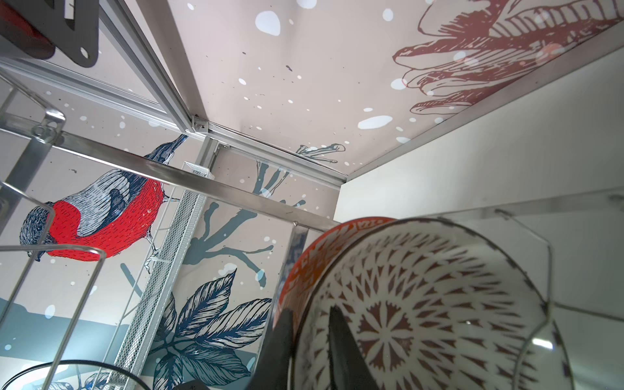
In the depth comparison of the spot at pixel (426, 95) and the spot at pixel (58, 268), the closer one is the spot at pixel (426, 95).
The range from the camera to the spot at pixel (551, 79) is 18.2 centimeters.
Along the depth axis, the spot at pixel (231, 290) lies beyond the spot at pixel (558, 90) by 38.9 centimeters.
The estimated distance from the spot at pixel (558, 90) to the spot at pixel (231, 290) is 62.3 centimeters.
